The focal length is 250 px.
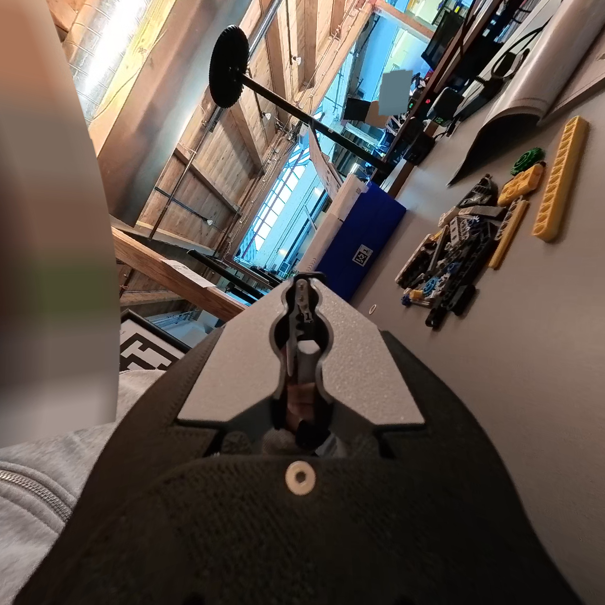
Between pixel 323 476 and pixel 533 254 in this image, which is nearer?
pixel 323 476

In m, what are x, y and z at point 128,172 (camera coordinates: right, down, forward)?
(-1.526, -1.144, 2.228)

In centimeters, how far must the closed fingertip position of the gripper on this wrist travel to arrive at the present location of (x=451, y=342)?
11.2

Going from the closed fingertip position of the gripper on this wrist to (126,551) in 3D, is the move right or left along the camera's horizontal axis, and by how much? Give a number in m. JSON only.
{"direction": "left", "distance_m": 0.028}

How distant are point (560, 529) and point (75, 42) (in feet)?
8.726

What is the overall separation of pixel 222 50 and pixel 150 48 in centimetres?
113.7

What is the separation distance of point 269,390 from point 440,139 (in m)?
0.797

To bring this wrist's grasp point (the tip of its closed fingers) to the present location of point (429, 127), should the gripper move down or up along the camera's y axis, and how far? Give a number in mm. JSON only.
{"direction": "up", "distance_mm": 541}

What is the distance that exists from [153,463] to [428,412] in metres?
0.067

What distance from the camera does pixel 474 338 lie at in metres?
0.155

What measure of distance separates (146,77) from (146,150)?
0.572 meters

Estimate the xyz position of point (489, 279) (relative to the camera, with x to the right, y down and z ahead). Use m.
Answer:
(0.127, -0.016, 0.173)

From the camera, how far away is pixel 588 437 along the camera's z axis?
8.3 centimetres

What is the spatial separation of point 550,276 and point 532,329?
0.104 ft

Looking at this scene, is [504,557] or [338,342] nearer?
[504,557]

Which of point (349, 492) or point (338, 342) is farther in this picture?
point (338, 342)

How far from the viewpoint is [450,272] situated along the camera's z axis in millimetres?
213

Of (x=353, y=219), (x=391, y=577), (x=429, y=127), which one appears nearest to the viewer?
(x=391, y=577)

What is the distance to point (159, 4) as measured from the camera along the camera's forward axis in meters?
1.955

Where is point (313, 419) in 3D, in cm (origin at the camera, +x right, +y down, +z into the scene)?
(1.0, 11.0, 23.8)

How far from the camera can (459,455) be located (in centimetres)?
5.7

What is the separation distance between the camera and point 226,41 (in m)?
1.435

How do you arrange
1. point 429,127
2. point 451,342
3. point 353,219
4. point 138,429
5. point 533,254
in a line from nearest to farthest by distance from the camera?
point 138,429 → point 533,254 → point 451,342 → point 353,219 → point 429,127

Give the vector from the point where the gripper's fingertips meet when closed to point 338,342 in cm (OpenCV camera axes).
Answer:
(1.2, 2.8, -6.4)

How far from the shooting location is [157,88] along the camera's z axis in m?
2.166

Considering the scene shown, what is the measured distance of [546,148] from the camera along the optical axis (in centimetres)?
19.5

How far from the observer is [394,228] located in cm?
54.8
